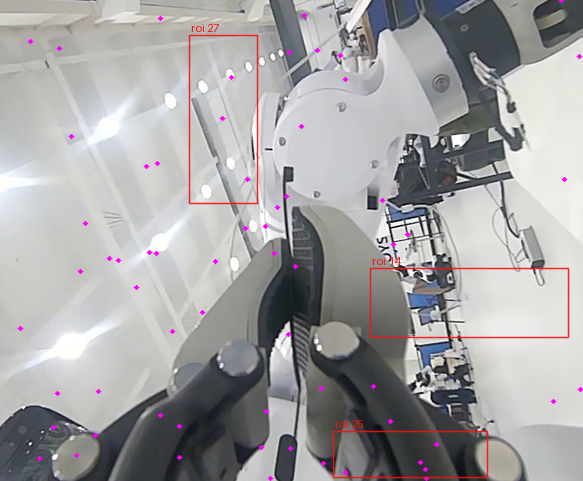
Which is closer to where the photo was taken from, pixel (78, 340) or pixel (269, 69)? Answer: pixel (78, 340)
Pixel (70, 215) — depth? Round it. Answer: 4.3 metres
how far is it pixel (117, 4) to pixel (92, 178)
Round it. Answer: 2.1 metres
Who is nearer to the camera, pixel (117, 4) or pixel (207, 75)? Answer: pixel (117, 4)
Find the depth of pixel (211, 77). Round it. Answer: 6.5 metres
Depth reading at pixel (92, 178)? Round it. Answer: 4.5 metres
